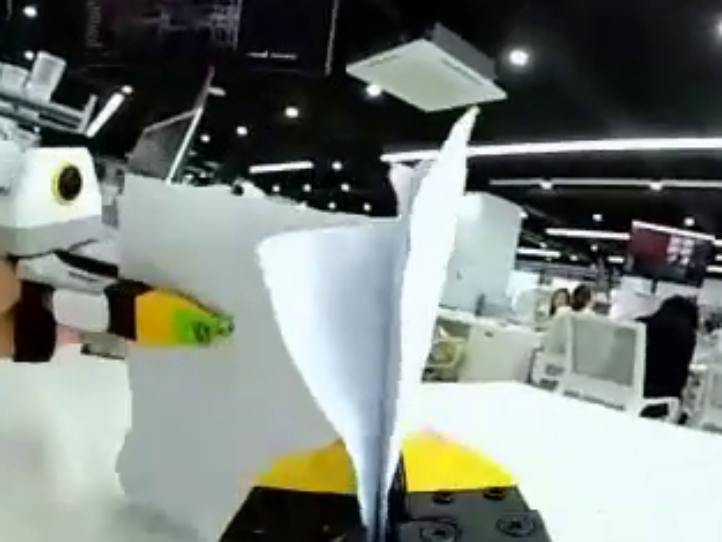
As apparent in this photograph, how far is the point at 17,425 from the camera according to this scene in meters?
0.324

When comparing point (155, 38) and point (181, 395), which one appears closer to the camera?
point (181, 395)

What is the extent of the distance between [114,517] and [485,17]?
359.6 cm

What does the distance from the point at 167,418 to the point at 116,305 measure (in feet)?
0.252

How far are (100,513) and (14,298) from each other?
0.491 ft

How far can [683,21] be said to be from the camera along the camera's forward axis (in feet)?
7.830

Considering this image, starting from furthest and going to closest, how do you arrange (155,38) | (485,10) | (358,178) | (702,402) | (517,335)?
1. (358,178)
2. (517,335)
3. (485,10)
4. (702,402)
5. (155,38)

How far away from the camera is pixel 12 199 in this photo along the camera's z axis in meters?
0.237

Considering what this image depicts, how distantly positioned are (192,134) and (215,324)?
1.804ft

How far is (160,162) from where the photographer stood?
76.2 cm

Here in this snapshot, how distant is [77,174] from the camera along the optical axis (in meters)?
0.272

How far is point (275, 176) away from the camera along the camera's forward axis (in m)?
6.333

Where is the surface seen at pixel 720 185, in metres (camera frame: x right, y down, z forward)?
(4.103, -0.872, 4.380)

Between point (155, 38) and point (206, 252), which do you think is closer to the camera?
point (206, 252)

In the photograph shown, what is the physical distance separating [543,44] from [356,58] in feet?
4.854

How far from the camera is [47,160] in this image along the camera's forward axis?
0.821 feet

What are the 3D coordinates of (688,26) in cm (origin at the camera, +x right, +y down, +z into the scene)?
(221.2, -159.9, 241.7)

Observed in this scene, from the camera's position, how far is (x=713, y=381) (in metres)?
1.861

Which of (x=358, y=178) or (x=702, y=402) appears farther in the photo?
(x=358, y=178)

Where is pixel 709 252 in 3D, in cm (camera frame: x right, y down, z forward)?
(222.1, -6.2, 253.5)

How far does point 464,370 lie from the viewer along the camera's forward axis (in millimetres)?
3830

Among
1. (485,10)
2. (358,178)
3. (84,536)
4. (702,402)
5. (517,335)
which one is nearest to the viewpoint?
(84,536)

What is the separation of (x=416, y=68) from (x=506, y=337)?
85.76 inches
